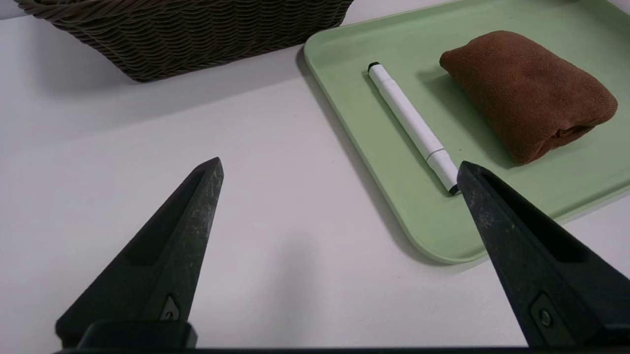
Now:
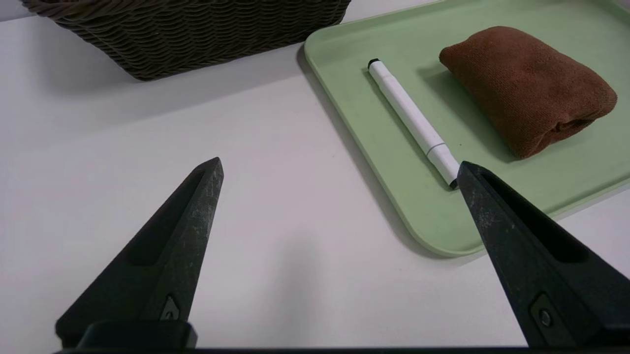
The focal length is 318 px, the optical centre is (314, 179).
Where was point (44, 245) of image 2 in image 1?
[40, 249]
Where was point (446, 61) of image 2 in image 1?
[447, 65]
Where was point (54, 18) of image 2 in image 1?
[51, 20]
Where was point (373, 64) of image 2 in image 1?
[373, 67]
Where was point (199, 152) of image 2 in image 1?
[197, 156]
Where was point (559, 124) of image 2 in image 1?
[559, 130]
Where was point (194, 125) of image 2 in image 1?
[192, 128]
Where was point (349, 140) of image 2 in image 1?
[348, 144]
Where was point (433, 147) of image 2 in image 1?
[433, 153]
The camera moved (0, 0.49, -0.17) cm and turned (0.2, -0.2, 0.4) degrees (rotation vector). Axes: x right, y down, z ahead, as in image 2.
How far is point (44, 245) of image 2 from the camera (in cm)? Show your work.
In image 1: (40, 249)
Lens distortion: small
Without the rotation = (40, 249) rotated by (-0.2, 0.2, -0.4) degrees = (42, 252)
Disparity in y = 252 - 245 = 7 px, too small to triangulate
Depth ≈ 22.7 cm
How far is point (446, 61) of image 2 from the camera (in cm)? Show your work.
In image 1: (447, 65)
Lens distortion: small
Without the rotation = (447, 65) rotated by (-0.2, 0.2, -0.4) degrees = (447, 65)
Disparity in y = 65 - 61 = 4 px, too small to triangulate
Depth ≈ 29.7 cm
